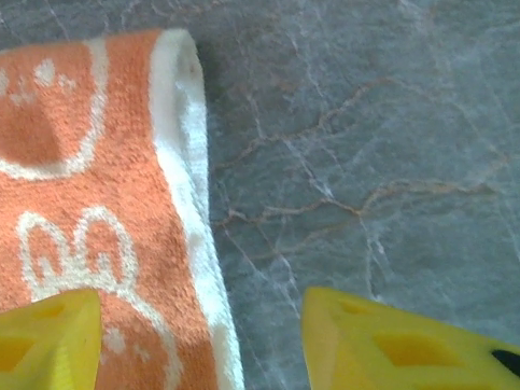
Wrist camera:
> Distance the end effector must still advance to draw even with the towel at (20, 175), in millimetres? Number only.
32
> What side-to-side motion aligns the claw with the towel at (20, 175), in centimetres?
left 4.9
